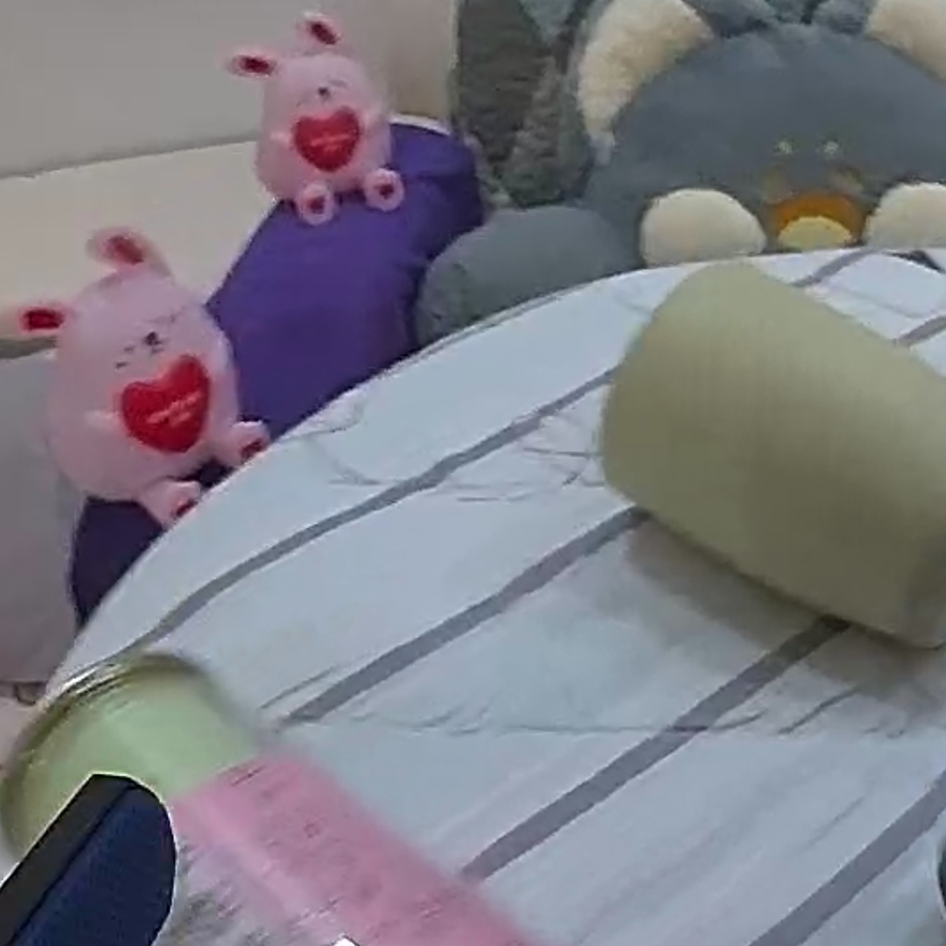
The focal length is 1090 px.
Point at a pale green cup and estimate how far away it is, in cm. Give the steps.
Location: (819, 457)
Edge pixels: (742, 578), (884, 337)
Span in pixels = sqrt((884 - 742)^2 + (578 - 337)^2) = 280 px
True span: about 7.5 cm
Depth = focal length * true span / span in pixels = 1090 * 7.5 / 280 = 29.2 cm
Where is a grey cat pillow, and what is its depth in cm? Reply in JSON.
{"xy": [799, 155], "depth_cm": 84.6}
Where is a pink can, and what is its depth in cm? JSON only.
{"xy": [358, 932], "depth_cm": 16.6}
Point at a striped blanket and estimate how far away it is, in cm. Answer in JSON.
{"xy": [732, 721], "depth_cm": 27.1}
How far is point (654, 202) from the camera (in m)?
0.859
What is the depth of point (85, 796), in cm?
10.0
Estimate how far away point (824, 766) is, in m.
0.259
